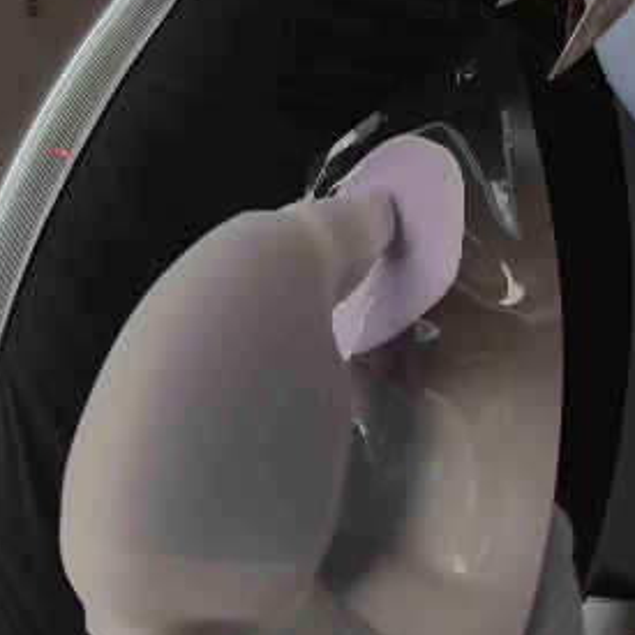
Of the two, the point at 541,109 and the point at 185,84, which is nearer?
the point at 541,109

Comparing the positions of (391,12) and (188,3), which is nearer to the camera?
(391,12)

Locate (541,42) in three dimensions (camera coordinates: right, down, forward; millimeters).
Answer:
(695, -639, 649)

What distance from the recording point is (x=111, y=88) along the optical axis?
1046 millimetres

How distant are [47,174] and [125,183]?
0.454 m

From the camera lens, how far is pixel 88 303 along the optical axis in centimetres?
82.8

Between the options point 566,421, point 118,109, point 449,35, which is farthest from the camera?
point 118,109

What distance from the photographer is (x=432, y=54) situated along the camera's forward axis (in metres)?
0.730

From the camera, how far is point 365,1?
831 mm

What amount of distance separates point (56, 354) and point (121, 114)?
0.805m

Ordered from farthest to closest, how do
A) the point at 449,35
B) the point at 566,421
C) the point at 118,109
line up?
the point at 118,109, the point at 449,35, the point at 566,421

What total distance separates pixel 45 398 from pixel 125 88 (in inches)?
41.82

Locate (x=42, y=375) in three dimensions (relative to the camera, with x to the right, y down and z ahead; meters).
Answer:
(-0.928, 0.183, 0.806)

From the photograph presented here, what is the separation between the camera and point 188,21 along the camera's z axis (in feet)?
3.457

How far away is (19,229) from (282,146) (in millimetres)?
1106

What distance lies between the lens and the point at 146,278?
79.7 cm

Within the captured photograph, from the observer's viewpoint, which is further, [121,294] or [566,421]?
[121,294]

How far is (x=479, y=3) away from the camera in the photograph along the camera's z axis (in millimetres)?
714

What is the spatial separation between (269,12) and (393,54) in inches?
21.10

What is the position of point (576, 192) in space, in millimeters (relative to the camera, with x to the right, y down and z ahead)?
(621, -218, 569)

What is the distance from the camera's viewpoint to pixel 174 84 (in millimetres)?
968

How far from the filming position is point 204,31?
1003 mm

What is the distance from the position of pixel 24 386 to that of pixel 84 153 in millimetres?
797
